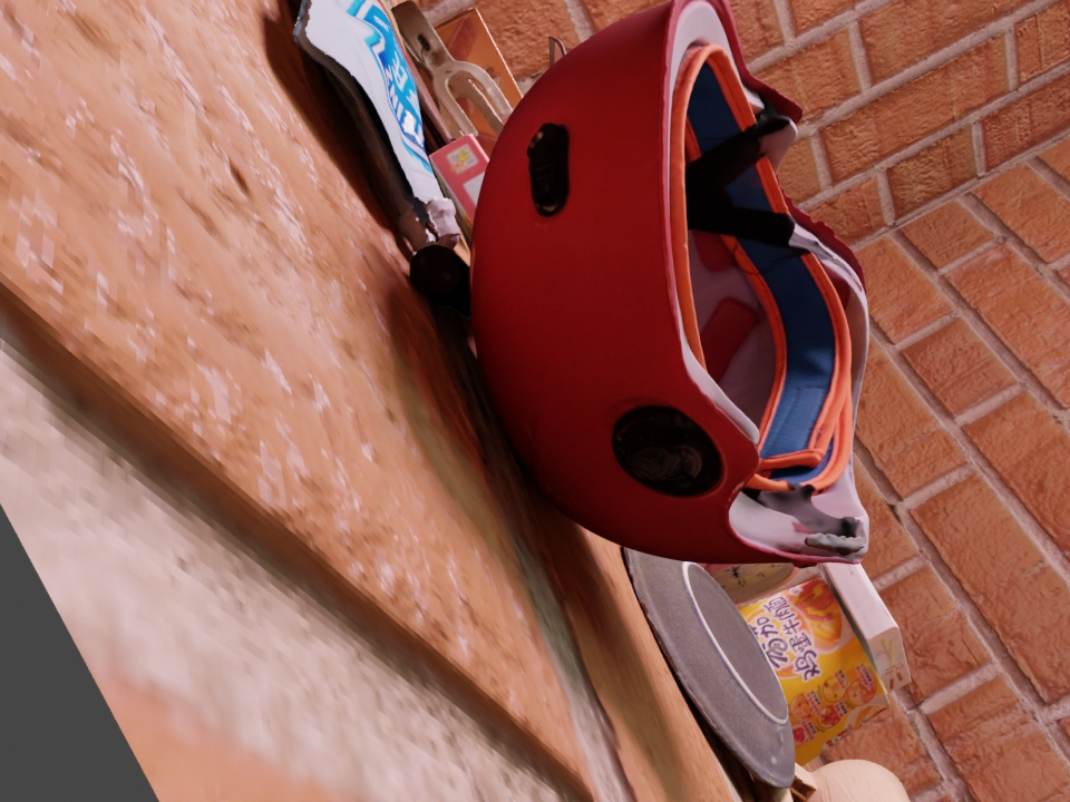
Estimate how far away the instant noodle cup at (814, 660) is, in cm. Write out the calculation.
Edges: (784, 588), (841, 738)
Physical size ≈ 12.2 cm
Apparent size = √((841 - 784)² + (738 - 588)²) = 160 px
Focal length ≈ 1020 px
Depth = focal length × physical size / apparent size = 1020 × 12.2 / 160 = 77.8 cm
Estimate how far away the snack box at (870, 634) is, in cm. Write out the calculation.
Edges: (838, 563), (906, 684)
Physical size ≈ 10.8 cm
Apparent size = √((906 - 838)² + (684 - 563)²) = 139 px
Depth = focal length × physical size / apparent size = 1020 × 10.8 / 139 = 79.3 cm
